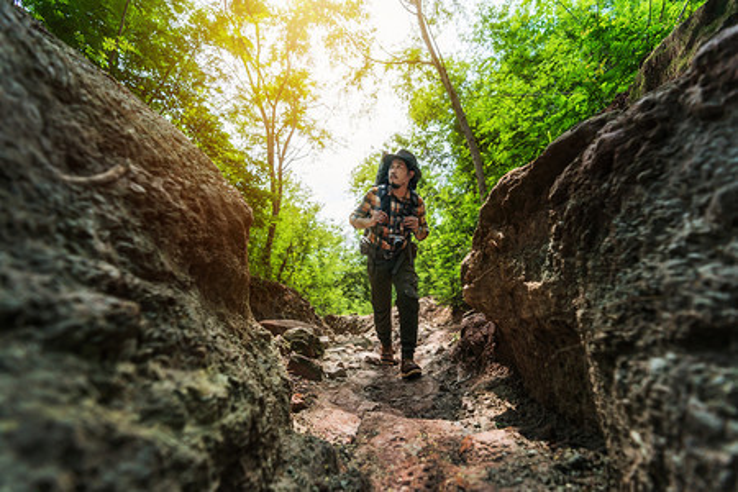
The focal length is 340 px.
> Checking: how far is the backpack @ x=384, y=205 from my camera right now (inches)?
Around 104.7 in
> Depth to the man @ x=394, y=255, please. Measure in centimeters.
Around 260.6 cm
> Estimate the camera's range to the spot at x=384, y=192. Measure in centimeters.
Around 268.1 cm
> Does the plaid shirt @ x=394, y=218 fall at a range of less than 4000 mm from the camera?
Yes
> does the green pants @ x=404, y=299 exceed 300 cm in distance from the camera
No
